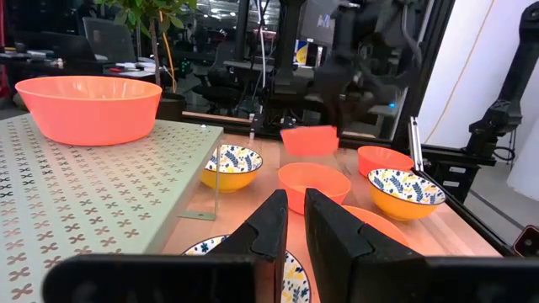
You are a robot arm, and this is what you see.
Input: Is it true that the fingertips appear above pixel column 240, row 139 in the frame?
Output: No.
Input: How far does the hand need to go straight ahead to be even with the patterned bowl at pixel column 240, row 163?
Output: Approx. 35 cm.
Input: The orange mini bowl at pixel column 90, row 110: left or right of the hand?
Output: Left.
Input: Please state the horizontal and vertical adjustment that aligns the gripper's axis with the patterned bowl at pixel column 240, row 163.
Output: 7 cm left, 12 cm down.
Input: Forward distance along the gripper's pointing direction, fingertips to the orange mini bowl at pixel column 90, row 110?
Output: Approx. 13 cm.
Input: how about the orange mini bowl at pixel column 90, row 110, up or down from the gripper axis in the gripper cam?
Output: Up.
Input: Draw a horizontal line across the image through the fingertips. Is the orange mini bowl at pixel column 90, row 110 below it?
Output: No.
